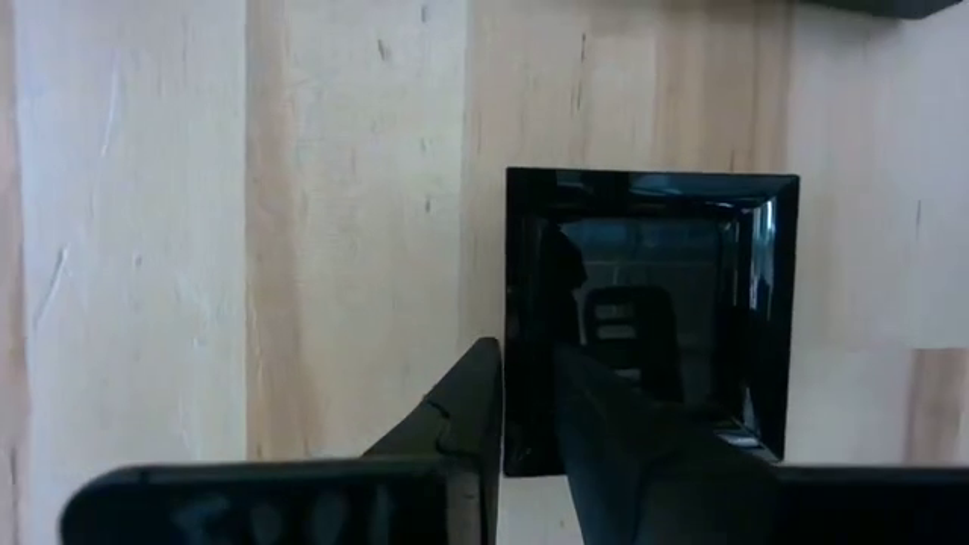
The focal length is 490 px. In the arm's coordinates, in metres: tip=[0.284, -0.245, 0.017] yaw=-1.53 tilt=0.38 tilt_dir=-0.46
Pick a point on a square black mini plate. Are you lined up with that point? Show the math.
Square black mini plate: pixel (651, 327)
Where the gripper would land: (534, 362)
Error right in the picture ~ 0.023 m
Error up in the picture ~ 0.008 m
Picture right, in the arm's axes = (cos(yaw), sin(yaw)) = (cos(-1.53), sin(-1.53)) = (0.041, -0.999)
Picture up, in the arm's axes = (-sin(yaw), cos(yaw)) = (0.999, 0.041)
Move = error right * picture right + error up * picture up = 0.023 * (0.041, -0.999) + 0.008 * (0.999, 0.041) = (0.009, -0.023) m
Target = tip + move = (0.284, -0.245) + (0.009, -0.023) = (0.293, -0.268) m
Distance to move = sqrt(0.009**2 + (-0.023)**2) = 0.025 m
Lined up (within 0.02 m)? 0.025 >= 0.02, so no
